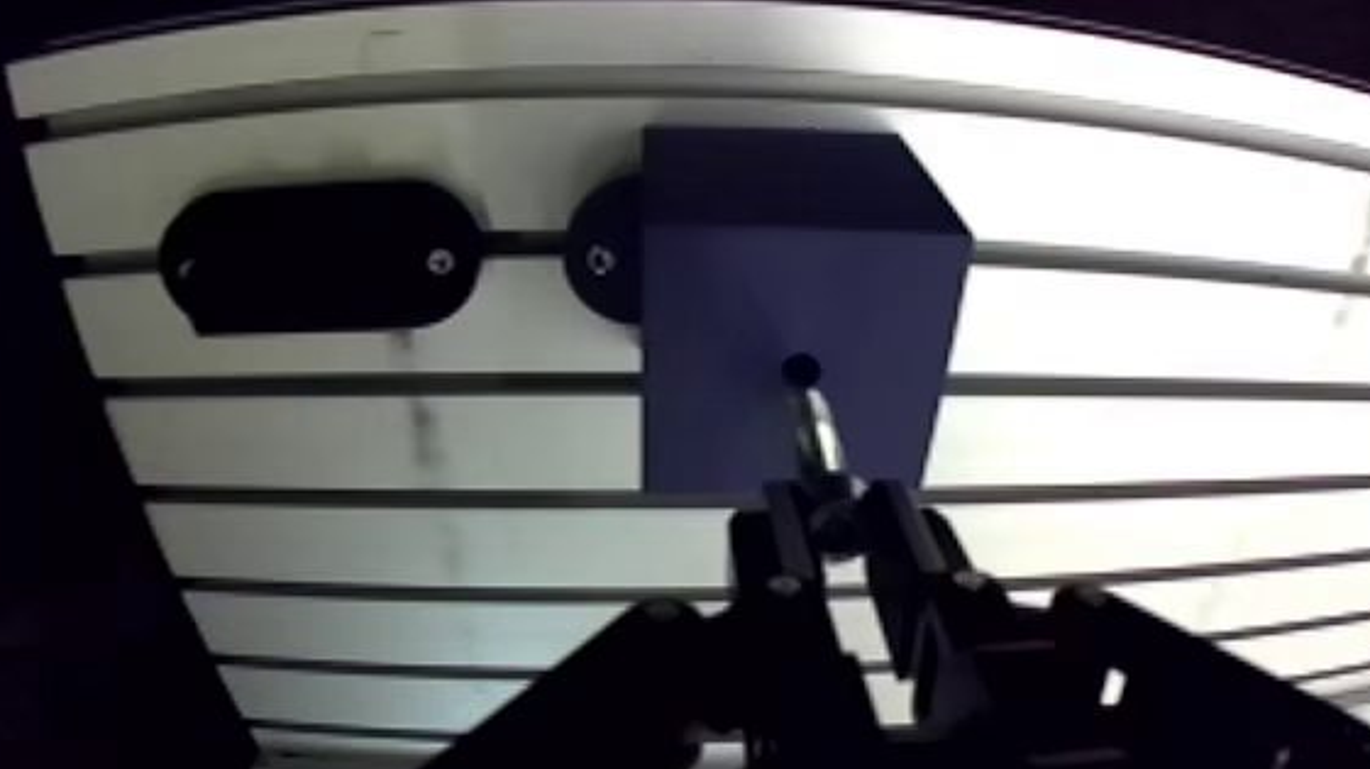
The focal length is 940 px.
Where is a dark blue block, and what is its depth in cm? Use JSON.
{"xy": [809, 240], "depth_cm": 20.1}
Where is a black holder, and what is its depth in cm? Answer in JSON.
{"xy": [347, 257], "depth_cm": 26.0}
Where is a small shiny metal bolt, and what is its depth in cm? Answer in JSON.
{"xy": [604, 259], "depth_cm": 26.6}
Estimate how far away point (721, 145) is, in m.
0.240
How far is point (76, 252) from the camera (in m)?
0.267
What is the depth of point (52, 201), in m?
0.254
